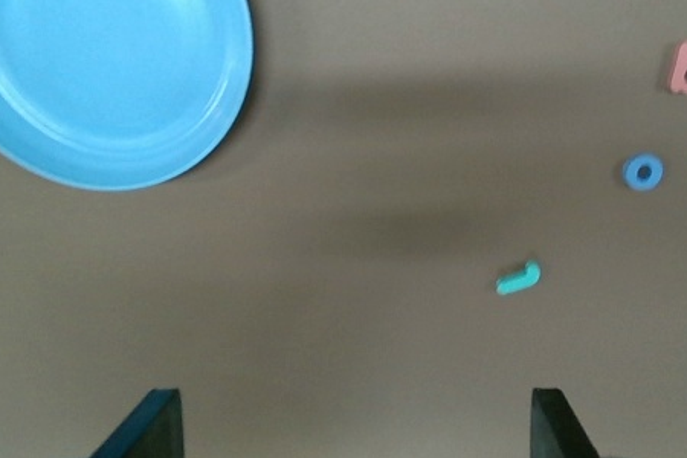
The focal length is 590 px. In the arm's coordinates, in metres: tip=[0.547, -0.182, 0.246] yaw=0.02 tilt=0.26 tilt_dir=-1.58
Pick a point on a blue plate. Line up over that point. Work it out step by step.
Blue plate: pixel (83, 6)
Where the gripper would land: (381, 142)
Offset right in the picture: about -0.182 m
Offset up in the picture: about 0.094 m
Picture right, in the arm's axes = (cos(yaw), sin(yaw)) = (cos(0.02), sin(0.02)) = (1.000, 0.020)
Picture up, in the arm's axes = (-sin(yaw), cos(yaw)) = (-0.020, 1.000)
Move = offset right * picture right + offset up * picture up = -0.182 * (1.000, 0.020) + 0.094 * (-0.020, 1.000) = (-0.184, 0.090) m
Goal = tip + move = (0.547, -0.182) + (-0.184, 0.090) = (0.363, -0.092) m
Length of the move = sqrt((-0.184)^2 + 0.090^2) = 0.205 m
Lined up to begin with (within 0.02 m)? 0.205 >= 0.02, so no
